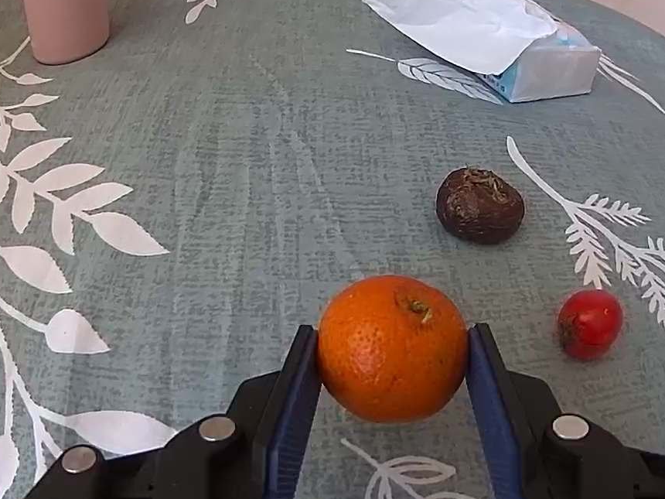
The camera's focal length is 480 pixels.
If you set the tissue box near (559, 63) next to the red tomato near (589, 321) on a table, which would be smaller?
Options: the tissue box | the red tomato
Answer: the red tomato
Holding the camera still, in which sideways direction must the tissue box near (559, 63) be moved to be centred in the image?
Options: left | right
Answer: left
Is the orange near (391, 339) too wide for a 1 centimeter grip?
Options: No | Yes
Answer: Yes
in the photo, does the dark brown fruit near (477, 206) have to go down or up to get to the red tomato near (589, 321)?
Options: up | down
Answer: down
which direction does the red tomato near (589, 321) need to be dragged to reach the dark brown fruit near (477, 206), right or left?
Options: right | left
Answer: left
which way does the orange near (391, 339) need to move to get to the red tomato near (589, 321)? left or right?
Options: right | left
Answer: right
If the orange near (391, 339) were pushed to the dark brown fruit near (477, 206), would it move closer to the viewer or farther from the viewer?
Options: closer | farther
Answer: farther
